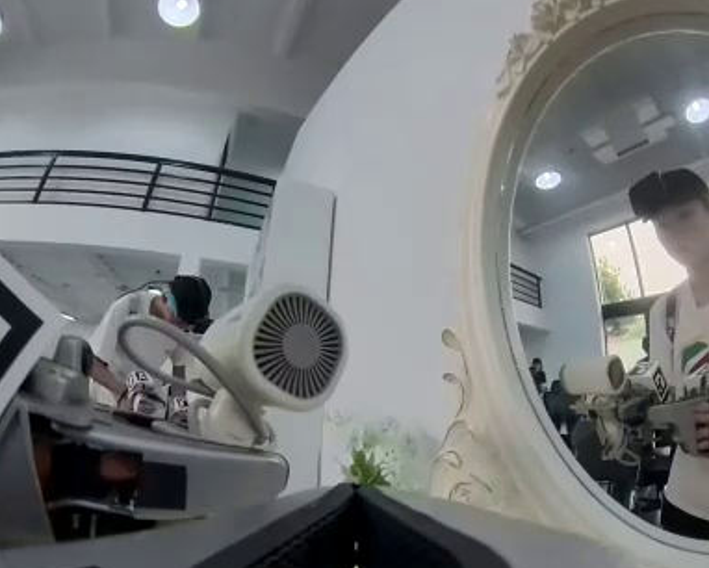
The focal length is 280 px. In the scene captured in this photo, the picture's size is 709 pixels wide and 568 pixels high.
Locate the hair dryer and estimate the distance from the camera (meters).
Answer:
(277, 355), 0.135 meters

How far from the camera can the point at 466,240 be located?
0.39 m

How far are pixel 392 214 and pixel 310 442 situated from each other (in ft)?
2.58

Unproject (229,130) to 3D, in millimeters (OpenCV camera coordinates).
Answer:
(-1864, -2390, 3986)

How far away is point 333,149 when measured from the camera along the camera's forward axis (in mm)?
1424

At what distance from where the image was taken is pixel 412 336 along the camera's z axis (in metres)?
0.50

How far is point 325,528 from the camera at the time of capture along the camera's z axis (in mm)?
65

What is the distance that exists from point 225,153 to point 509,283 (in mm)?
4484

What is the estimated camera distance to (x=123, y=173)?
302.4cm

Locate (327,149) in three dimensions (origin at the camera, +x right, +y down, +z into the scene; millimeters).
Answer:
(-148, -759, 1557)

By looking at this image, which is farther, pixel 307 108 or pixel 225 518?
pixel 307 108

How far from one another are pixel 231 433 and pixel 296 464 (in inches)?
35.03

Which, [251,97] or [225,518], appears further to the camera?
[251,97]

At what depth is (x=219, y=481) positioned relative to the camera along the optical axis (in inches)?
3.67

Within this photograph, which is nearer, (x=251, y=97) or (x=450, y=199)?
(x=450, y=199)

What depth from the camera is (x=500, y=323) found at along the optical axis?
33.4 cm

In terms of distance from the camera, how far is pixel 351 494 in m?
0.08

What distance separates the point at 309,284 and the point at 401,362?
636 mm
